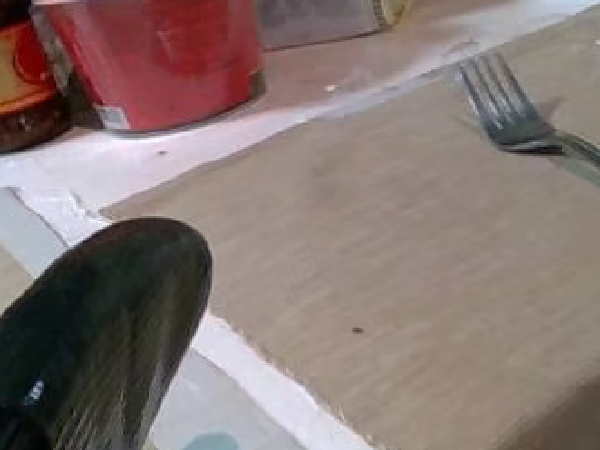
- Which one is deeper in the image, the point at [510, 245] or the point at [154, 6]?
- It would be the point at [154, 6].
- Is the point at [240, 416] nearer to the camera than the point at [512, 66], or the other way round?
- The point at [240, 416] is nearer the lens.
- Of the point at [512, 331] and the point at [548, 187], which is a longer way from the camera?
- The point at [548, 187] lies farther out.
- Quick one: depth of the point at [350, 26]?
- The depth is 55.3cm.
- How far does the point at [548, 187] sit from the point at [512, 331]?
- My estimate is 8.7cm.
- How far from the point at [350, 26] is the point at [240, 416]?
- Just about 41.4cm.
